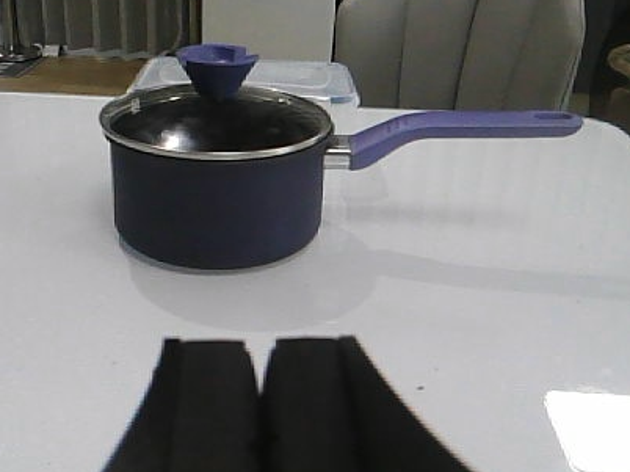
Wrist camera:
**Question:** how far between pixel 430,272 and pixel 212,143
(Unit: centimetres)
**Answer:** 18.2 centimetres

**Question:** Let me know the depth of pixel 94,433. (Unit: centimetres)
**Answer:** 38.9 centimetres

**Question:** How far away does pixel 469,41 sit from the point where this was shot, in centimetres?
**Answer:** 159.6 centimetres

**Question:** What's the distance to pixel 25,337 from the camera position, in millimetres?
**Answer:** 457 millimetres

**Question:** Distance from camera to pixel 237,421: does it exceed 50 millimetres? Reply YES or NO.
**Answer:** YES

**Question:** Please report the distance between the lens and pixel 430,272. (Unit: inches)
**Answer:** 22.4 inches

